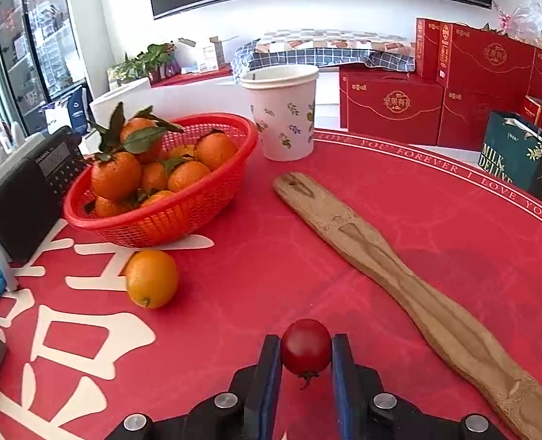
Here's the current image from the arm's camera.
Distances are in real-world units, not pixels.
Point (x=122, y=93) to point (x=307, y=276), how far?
276 mm
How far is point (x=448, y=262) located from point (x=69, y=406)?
252 mm
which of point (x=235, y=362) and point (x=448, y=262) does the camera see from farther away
Point (x=448, y=262)
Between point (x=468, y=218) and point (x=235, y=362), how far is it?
191 mm
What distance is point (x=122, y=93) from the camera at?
279 mm
